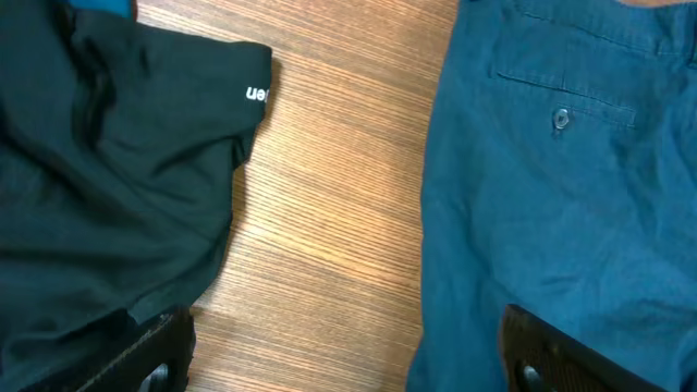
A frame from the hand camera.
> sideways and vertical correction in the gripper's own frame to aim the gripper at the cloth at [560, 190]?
Go 16.2 cm right and 4.2 cm down.
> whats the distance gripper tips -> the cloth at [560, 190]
Distance is 24.1 cm.
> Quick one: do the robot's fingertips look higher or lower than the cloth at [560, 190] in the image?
The robot's fingertips are lower in the image.
